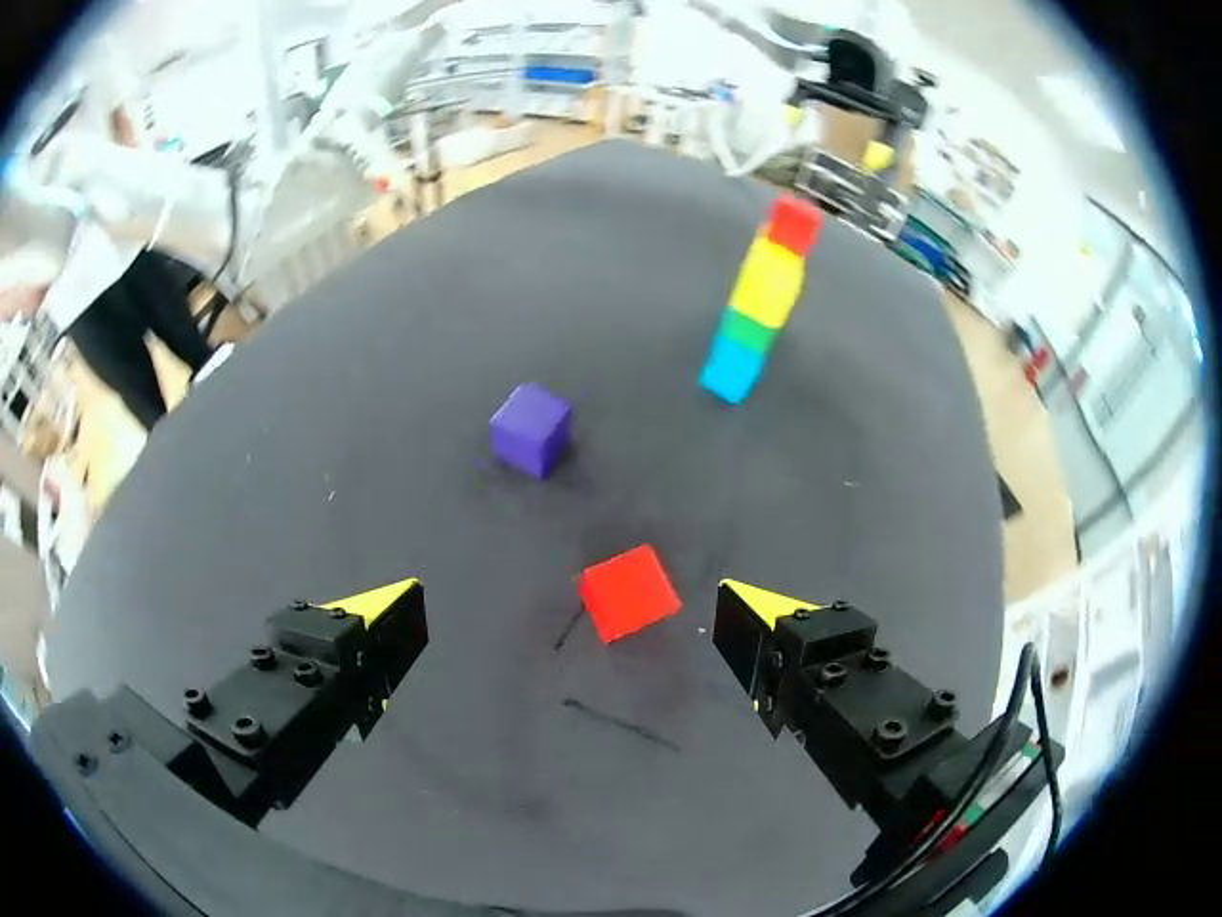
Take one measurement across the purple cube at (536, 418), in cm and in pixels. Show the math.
True size ≈ 4.0 cm
Edges: (511, 462), (551, 393)
Size in pixels = √((551 - 511)² + (462 - 393)²) = 80 px
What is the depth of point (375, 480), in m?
0.195
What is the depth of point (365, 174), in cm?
46.8
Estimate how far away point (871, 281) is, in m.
0.404
